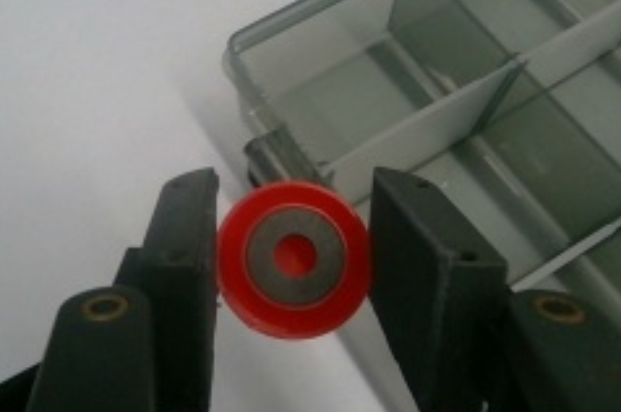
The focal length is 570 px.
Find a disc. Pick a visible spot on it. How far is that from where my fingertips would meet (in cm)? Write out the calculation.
Where the fingertips would meet: at (286, 236), depth ~ 11.2 cm
Disc: at (293, 238), depth ~ 9.2 cm
Ahead = object depth - fingertip depth = 9.2 - 11.2 = -2.0 cm
Right of the fingertips ~ 0.0 cm
Down from the fingertips ~ -0.1 cm
Distance = sqrt(ahead**2 + right**2 + down**2) = sqrt((-2.0)**2 + 0.0**2 + (-0.1)**2) = 2.0 cm
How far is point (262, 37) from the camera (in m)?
0.164
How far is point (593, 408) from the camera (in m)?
0.052
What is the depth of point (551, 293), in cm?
7.1
